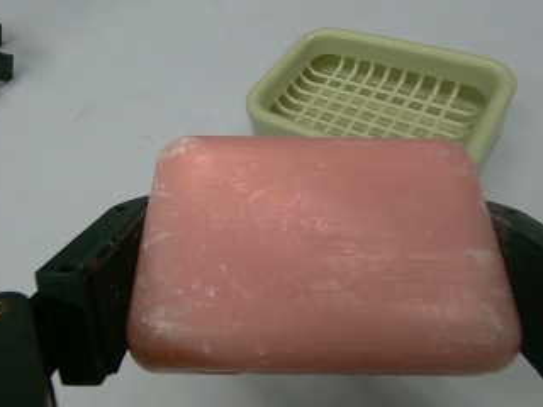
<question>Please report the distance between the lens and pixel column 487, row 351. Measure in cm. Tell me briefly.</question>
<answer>It's 6.4 cm away.</answer>
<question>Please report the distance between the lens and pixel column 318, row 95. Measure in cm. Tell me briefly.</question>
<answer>Approximately 21.5 cm.</answer>
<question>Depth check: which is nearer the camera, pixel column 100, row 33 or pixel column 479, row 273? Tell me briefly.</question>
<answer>Pixel column 479, row 273, it seems.</answer>
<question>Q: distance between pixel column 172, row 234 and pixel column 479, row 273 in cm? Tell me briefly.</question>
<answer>They're about 6.1 cm apart.</answer>
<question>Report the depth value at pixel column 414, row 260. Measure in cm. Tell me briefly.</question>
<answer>Close to 7.1 cm.</answer>
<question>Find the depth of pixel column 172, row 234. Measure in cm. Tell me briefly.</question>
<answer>Depth: 7.5 cm.</answer>
